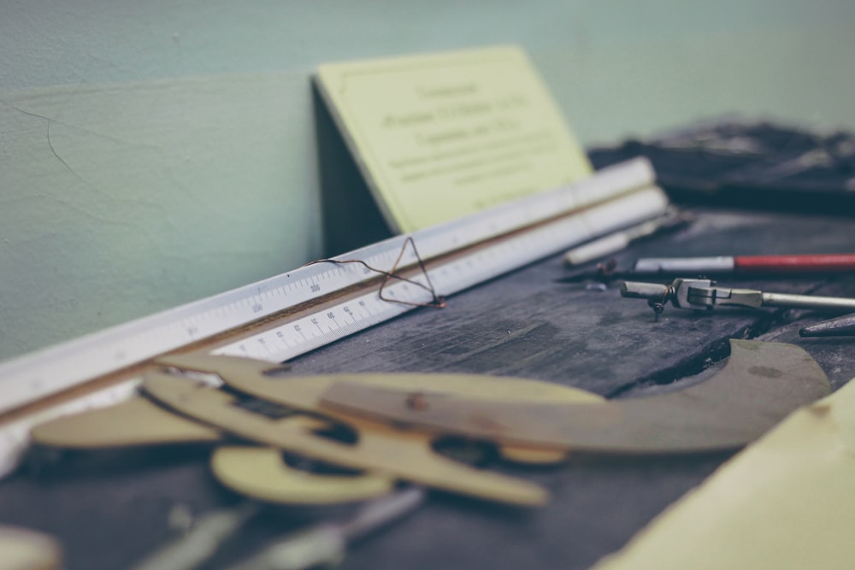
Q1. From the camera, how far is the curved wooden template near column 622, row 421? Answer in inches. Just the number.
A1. 11.7

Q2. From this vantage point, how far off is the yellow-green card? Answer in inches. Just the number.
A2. 19.9

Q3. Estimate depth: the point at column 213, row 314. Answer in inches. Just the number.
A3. 13.6

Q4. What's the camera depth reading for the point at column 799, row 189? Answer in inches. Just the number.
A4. 20.4

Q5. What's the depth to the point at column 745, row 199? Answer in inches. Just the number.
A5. 21.1

